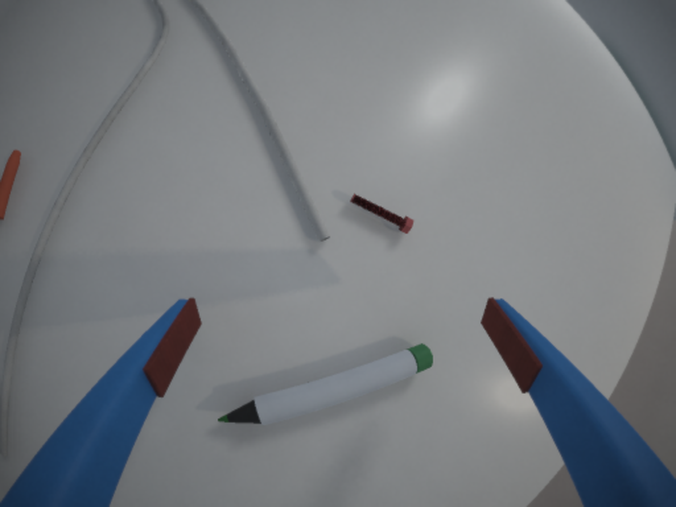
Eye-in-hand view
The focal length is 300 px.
Q1. how far apart the marker seen at 332,388 and the bolt seen at 383,214
(Unit: cm)
A1. 8.3 cm

Q2. how far point 74,106 from point 374,159
(Unit: cm)
A2. 18.7 cm

Q3. Let me know whether the marker seen at 332,388 is farther from the camera than 5 cm. Write 1 for yes and 0 for no.
A3. 1

Q4. What's the range from the camera to point 74,106? (Unit: cm)
A4. 11.3 cm

